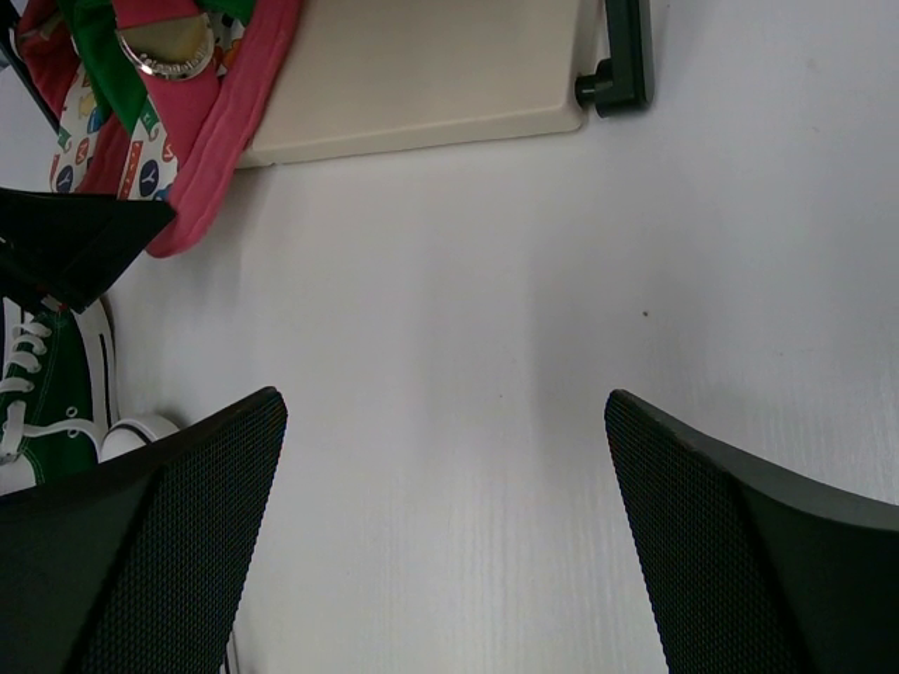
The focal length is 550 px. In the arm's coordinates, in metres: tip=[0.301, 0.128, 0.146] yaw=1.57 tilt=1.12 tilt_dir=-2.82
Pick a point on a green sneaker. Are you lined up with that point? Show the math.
Green sneaker: at (58, 399)
Spot straight below the gripper: (596, 411)
Error right in the image ≈ -0.415 m
Error up in the image ≈ 0.009 m
Image right, in the arm's axes = (cos(yaw), sin(yaw)) = (cos(1.57), sin(1.57)) = (0.001, 1.000)
Image up, in the arm's axes = (-sin(yaw), cos(yaw)) = (-1.000, 0.001)
Move = error right × image right + error up × image up = -0.415 × (0.001, 1.000) + 0.009 × (-1.000, 0.001) = (-0.009, -0.415) m
Target = tip + move = (0.301, 0.128) + (-0.009, -0.415) = (0.292, -0.287) m
Distance to move = √((-0.009)² + (-0.415)²) = 0.415 m
Lined up (within 0.02 m)? 0.415 ≥ 0.02, so no
